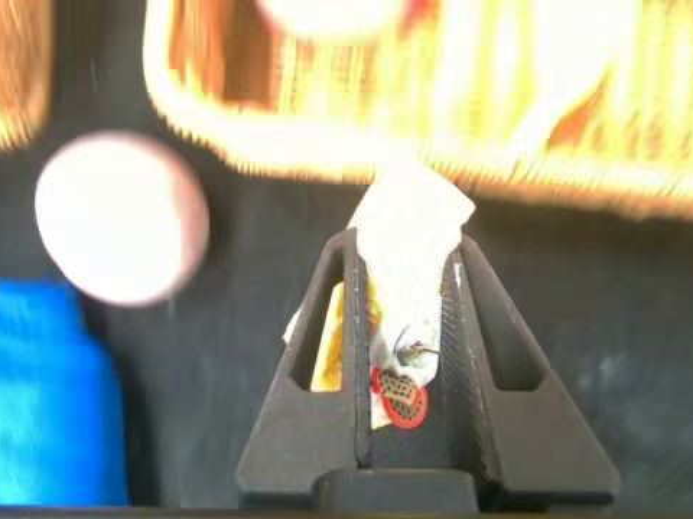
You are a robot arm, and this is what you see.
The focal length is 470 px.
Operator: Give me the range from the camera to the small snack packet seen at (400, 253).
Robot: 0.114 m.
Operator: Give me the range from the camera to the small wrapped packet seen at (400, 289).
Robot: 0.116 m.
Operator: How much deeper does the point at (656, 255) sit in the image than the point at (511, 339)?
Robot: 0.139 m.
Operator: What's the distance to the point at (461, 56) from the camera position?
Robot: 0.226 m.
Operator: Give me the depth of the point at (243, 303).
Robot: 0.236 m.
